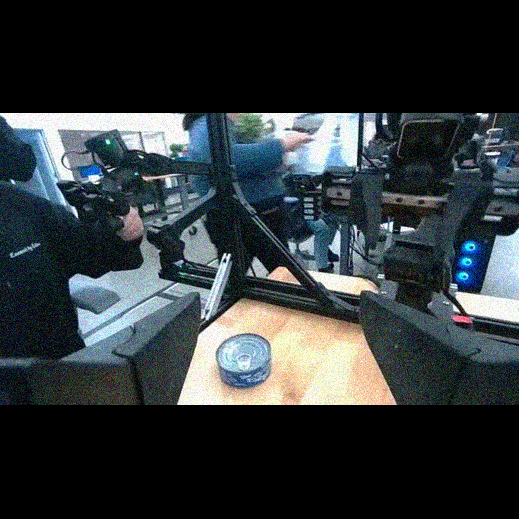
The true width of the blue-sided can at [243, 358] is 8.0cm.
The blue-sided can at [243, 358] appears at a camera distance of 38.9cm.
